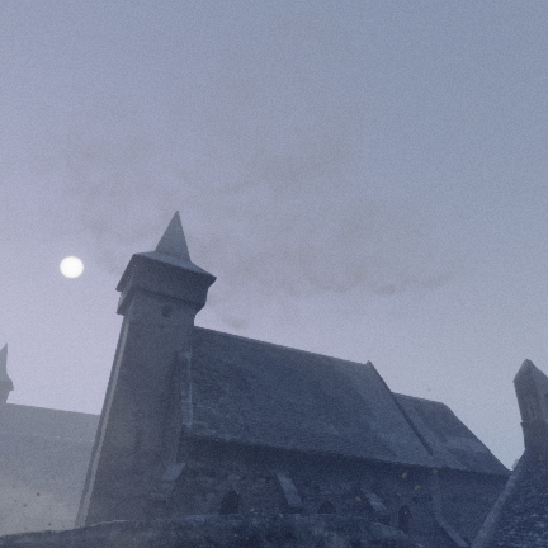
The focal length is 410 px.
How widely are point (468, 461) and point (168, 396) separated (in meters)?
16.7

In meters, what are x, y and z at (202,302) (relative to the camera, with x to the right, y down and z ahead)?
(-3.75, 1.61, 20.68)

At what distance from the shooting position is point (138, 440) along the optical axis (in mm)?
16475

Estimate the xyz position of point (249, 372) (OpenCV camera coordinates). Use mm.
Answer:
(-1314, 5119, 20326)

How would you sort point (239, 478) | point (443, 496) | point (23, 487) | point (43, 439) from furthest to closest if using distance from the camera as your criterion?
point (43, 439), point (23, 487), point (443, 496), point (239, 478)

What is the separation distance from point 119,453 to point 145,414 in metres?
1.81

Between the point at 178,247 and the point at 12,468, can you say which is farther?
the point at 12,468

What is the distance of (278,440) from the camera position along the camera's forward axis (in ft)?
54.6

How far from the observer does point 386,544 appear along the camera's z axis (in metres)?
12.4

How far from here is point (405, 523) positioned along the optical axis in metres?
18.6

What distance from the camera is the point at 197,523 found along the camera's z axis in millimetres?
10712

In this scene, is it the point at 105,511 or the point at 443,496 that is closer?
the point at 105,511

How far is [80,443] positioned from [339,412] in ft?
95.8

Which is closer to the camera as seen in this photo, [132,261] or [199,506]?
[199,506]

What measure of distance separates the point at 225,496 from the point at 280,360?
8509 mm

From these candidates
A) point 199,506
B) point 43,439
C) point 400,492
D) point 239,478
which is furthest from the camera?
point 43,439

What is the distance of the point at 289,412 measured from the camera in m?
18.9

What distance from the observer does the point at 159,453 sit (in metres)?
16.6

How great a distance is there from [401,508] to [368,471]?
8.38 feet

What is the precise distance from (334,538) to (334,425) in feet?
25.4

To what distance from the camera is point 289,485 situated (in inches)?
623

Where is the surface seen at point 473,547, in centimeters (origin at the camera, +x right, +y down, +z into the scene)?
(856, 1192, 1749)

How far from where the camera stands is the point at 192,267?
2148cm
